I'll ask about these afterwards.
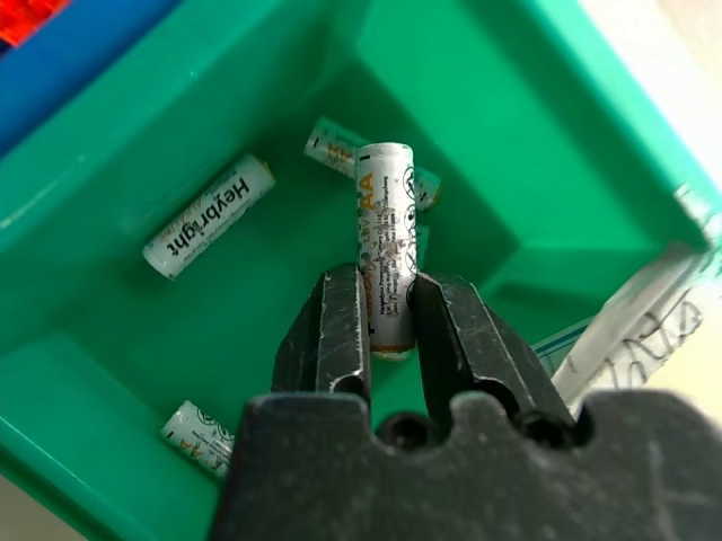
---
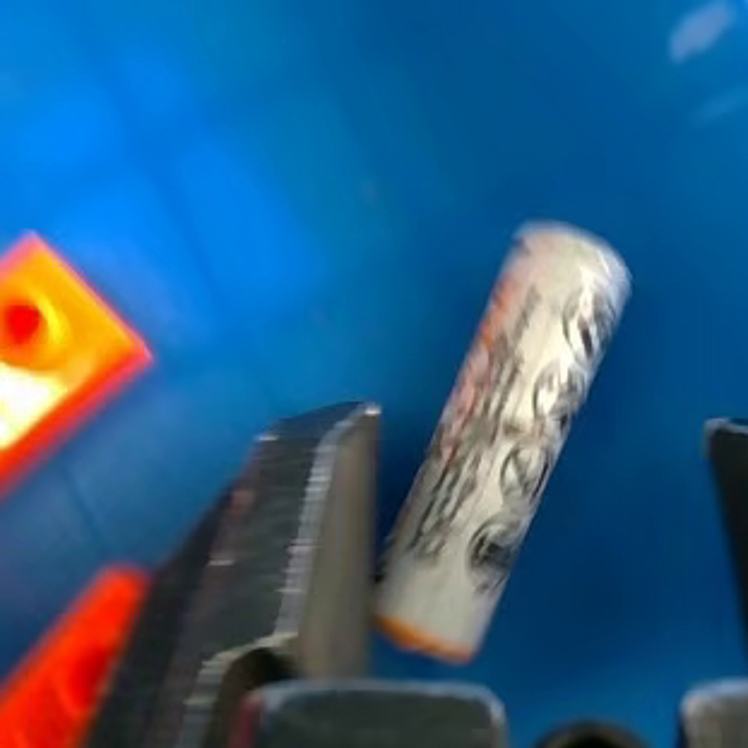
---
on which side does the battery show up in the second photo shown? right
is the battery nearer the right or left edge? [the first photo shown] left
